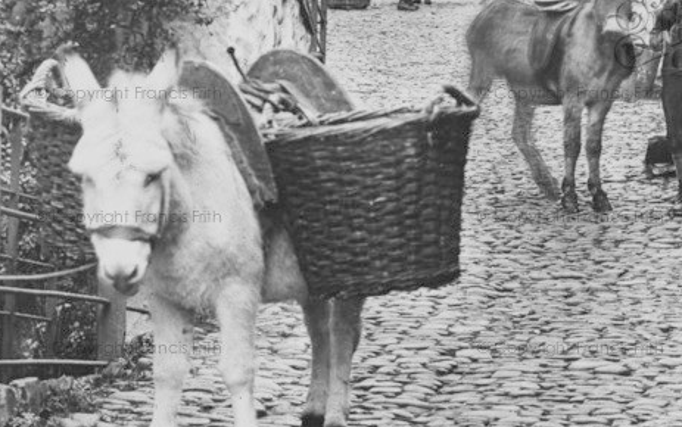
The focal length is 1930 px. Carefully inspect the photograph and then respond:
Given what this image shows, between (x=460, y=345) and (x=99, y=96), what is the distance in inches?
189

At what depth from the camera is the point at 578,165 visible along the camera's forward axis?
19384 mm

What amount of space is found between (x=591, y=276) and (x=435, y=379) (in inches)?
137

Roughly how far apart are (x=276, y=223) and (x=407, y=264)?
656 mm

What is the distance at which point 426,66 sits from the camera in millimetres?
26923

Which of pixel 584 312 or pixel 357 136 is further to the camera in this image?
pixel 584 312

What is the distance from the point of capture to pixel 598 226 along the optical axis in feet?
52.0

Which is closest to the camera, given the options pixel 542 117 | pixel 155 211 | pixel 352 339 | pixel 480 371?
pixel 155 211

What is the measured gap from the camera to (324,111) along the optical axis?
30.0 feet

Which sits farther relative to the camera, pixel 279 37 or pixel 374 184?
pixel 279 37

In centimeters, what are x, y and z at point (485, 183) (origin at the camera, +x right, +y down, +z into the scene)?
(134, -28, 1795)

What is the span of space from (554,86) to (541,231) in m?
1.88

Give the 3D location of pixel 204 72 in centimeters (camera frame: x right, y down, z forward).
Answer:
(-57, -58, 801)

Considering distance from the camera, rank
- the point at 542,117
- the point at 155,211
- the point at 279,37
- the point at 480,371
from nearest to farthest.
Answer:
the point at 155,211, the point at 480,371, the point at 279,37, the point at 542,117

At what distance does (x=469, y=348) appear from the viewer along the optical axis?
1149 centimetres

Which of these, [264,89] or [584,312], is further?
[584,312]

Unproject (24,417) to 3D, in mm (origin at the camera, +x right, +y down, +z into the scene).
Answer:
(-1438, 926, 8783)

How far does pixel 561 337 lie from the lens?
38.5 feet

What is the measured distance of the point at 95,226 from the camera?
6.91 metres

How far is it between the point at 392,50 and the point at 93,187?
866 inches

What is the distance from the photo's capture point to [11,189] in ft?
31.2

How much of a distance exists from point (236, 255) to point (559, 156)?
1242 centimetres

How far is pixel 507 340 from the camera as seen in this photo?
11687 millimetres
